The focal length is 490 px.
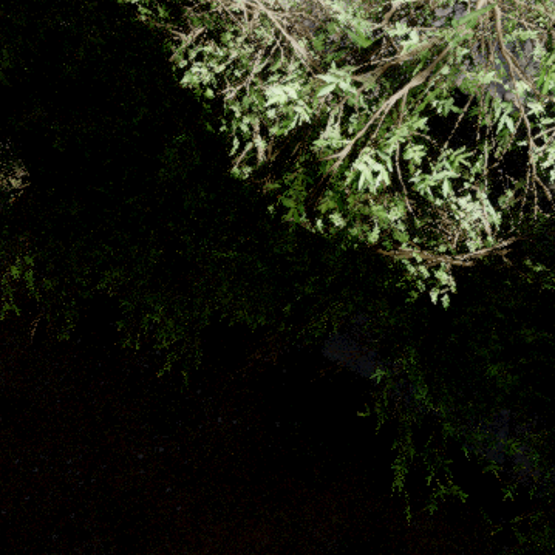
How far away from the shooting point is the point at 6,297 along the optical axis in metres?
11.9

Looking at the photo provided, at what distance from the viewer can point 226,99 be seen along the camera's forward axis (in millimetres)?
3573

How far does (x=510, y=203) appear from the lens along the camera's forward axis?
4224 mm

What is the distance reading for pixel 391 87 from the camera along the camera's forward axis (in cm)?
200
